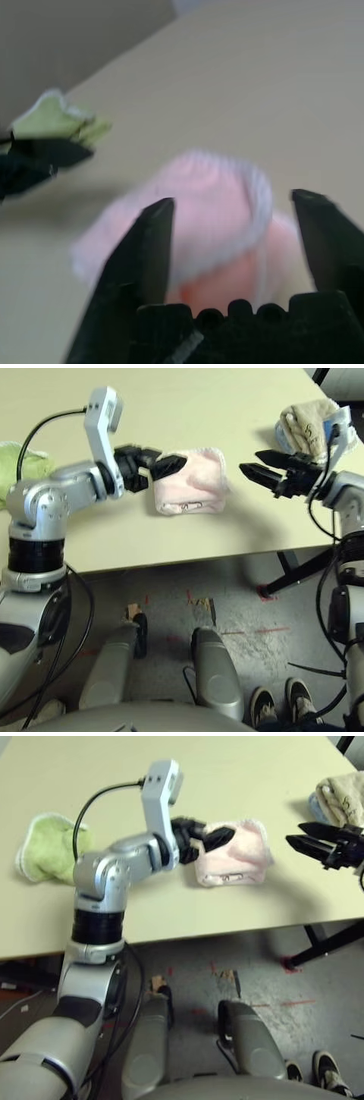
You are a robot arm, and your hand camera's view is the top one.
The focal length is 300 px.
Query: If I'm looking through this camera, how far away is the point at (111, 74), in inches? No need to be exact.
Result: Around 23 inches.
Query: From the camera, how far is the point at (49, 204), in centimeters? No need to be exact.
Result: About 33 centimeters.
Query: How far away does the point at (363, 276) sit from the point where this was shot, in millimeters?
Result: About 78 millimeters.
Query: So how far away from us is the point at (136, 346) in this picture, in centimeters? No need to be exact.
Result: Somewhere near 6 centimeters.
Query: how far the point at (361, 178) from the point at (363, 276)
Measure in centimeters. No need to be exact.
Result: About 21 centimeters.
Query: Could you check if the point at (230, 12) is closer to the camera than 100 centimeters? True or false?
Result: true
